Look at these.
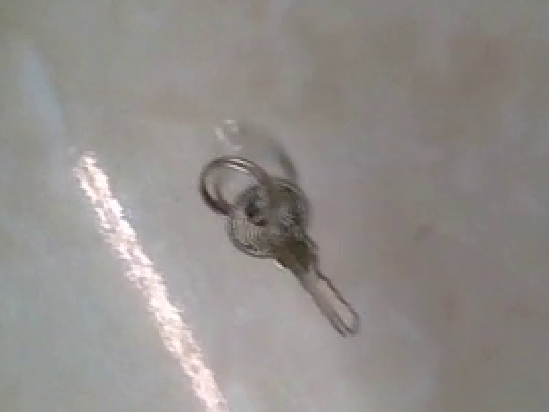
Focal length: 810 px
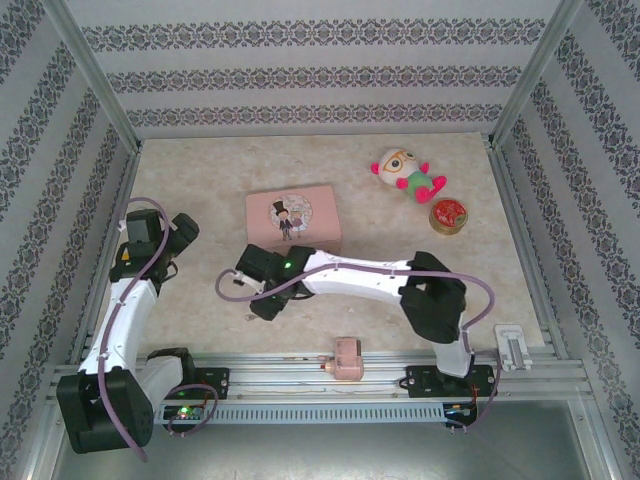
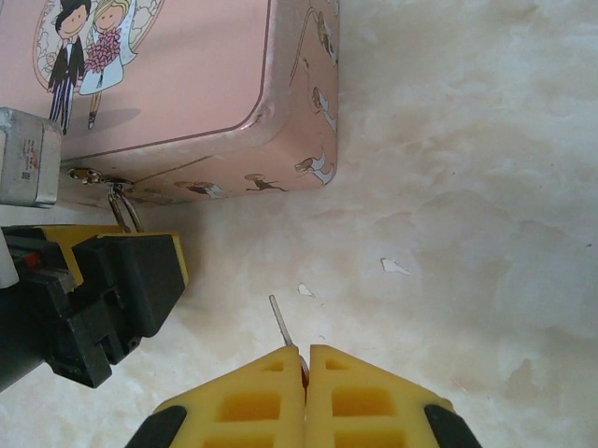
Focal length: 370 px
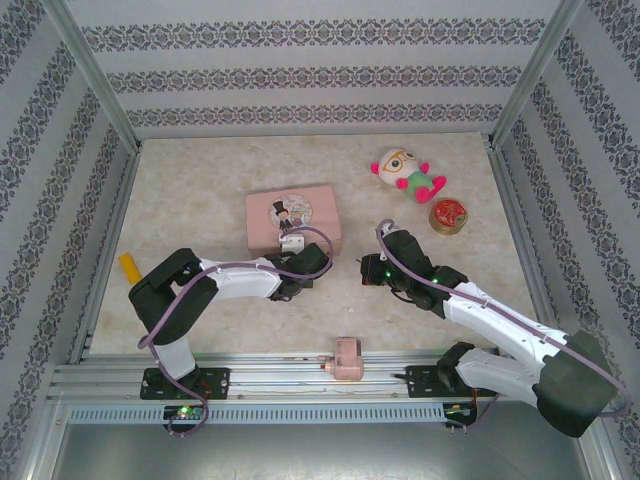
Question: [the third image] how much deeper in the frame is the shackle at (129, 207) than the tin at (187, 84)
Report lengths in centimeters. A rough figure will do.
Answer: 5 cm.

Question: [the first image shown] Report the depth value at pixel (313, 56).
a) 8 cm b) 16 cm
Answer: b) 16 cm

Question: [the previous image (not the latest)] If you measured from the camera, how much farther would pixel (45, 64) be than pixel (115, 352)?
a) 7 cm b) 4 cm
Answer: b) 4 cm

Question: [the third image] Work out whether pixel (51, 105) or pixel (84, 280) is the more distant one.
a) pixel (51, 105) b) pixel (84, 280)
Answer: a) pixel (51, 105)

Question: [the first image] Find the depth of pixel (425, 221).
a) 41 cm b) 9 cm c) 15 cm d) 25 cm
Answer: c) 15 cm

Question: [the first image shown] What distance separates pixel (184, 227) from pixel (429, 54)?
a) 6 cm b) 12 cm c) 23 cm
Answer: a) 6 cm

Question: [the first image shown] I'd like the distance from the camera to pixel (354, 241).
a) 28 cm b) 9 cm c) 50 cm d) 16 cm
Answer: d) 16 cm

